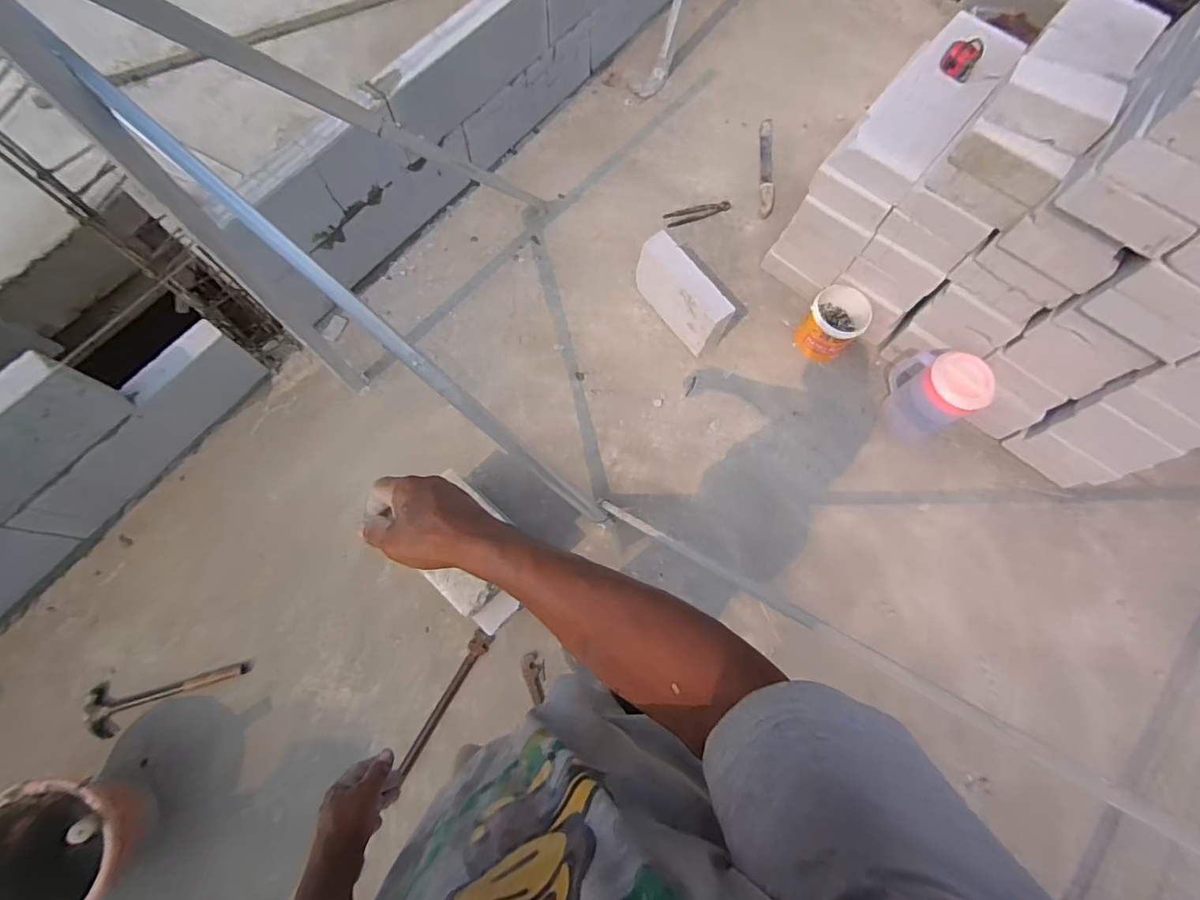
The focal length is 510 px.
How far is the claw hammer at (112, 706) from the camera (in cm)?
122.0
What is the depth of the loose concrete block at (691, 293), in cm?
142.1
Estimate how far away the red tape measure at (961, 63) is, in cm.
126.4
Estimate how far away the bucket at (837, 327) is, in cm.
148.6
